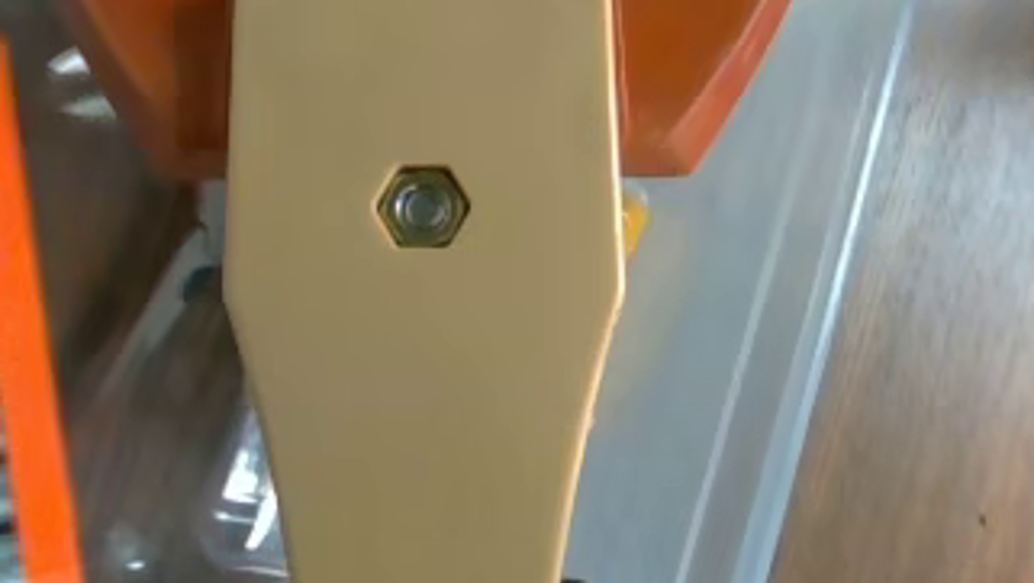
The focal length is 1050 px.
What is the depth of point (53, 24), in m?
0.238
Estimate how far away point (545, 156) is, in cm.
8.4
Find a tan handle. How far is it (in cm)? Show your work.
Position in the image: (420, 59)
Edges: (256, 397), (594, 397)
Apparent size = 594 - 256 = 338 px
Real size ≈ 2.7 cm
Depth = focal length · real size / apparent size = 1050 · 2.7 / 338 = 8.4 cm
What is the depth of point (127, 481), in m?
0.244
